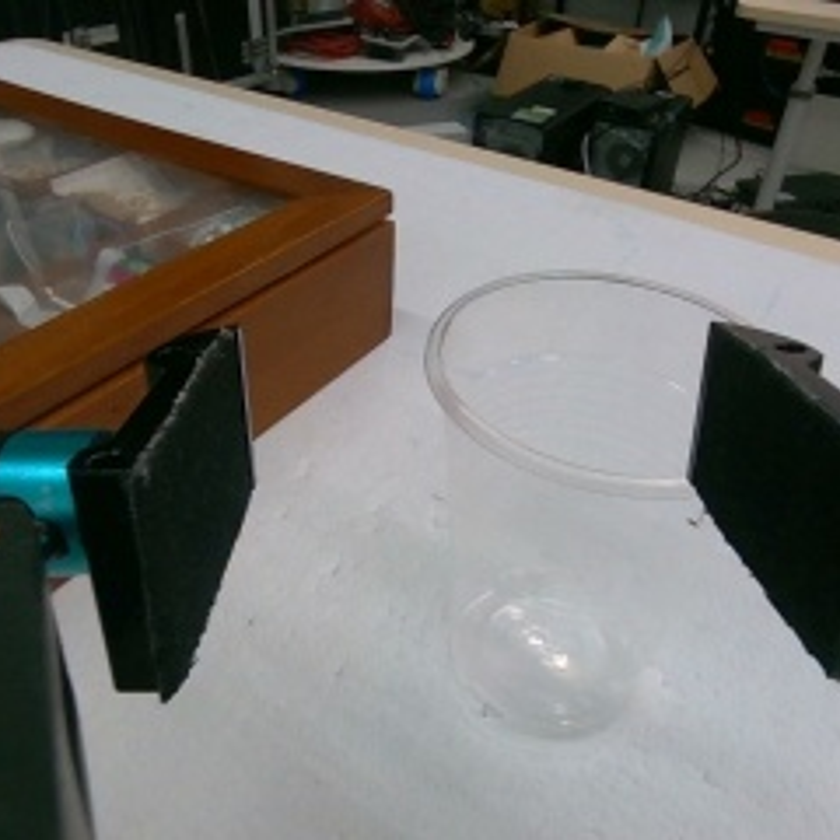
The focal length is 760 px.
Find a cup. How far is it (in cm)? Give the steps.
Location: (565, 351)
Edge pixels: (503, 717), (593, 275)
Apparent size = sqrt((593 - 503)^2 + (717 - 275)^2) = 451 px
True size ≈ 10.6 cm
Depth = focal length * true size / apparent size = 760 * 10.6 / 451 = 17.9 cm
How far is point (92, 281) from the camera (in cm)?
24.4
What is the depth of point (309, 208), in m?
0.269
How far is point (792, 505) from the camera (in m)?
0.089
